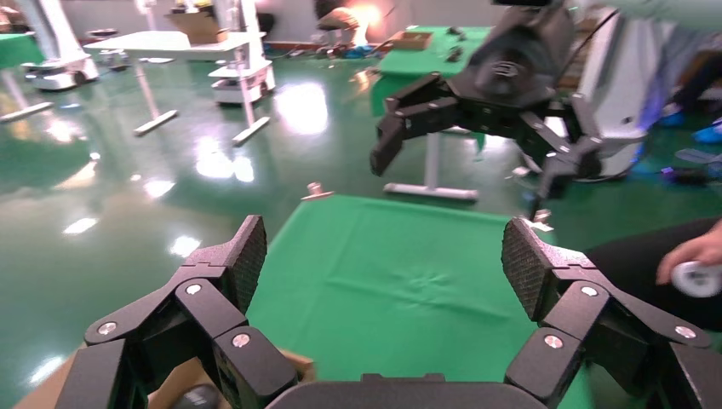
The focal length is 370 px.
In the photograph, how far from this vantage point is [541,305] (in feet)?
0.41

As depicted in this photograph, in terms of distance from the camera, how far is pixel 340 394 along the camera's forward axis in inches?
2.74

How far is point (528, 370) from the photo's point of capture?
7.7 centimetres
